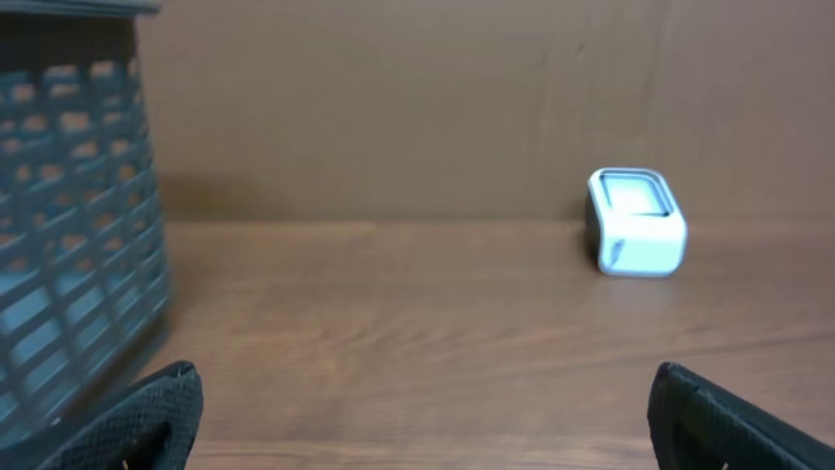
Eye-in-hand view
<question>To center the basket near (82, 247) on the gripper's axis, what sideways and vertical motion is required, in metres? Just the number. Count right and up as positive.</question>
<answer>[-0.216, -0.052]</answer>
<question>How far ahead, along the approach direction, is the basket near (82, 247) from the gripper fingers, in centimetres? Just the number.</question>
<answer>16.7</answer>
